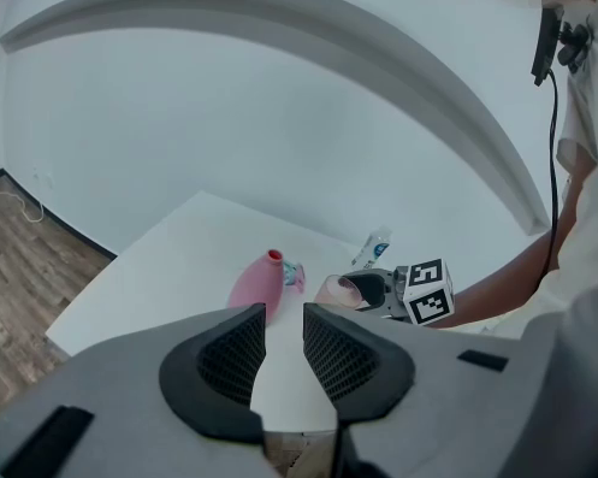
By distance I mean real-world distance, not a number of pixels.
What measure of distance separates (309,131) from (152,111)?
0.644m

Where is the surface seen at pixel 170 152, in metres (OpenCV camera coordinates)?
(-0.518, -0.341, 0.576)

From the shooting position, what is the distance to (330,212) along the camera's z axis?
0.723m

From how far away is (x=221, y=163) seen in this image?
0.610 metres

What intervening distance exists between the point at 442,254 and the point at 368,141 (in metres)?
0.739

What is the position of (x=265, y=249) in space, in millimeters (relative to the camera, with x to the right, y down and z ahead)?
(-92, 31, 493)

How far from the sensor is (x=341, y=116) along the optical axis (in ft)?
1.770

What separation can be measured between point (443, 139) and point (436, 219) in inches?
14.35

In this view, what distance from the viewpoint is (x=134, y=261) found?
0.275 metres

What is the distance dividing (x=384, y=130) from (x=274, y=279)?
64.7 centimetres

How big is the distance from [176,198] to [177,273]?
531mm

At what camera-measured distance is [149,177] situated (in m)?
0.624

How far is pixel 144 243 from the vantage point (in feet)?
1.048

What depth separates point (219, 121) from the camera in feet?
1.741

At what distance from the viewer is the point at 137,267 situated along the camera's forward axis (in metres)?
0.271

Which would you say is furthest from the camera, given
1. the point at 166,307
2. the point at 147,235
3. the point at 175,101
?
the point at 175,101

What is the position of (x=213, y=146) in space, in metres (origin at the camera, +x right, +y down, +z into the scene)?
(-0.317, -0.342, 0.576)

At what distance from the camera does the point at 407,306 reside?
0.243m

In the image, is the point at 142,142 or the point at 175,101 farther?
the point at 142,142

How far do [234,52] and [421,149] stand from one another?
31.10 inches

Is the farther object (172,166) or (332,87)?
(172,166)

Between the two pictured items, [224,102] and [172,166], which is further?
[172,166]

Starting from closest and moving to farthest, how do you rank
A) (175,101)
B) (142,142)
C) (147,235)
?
(147,235)
(175,101)
(142,142)
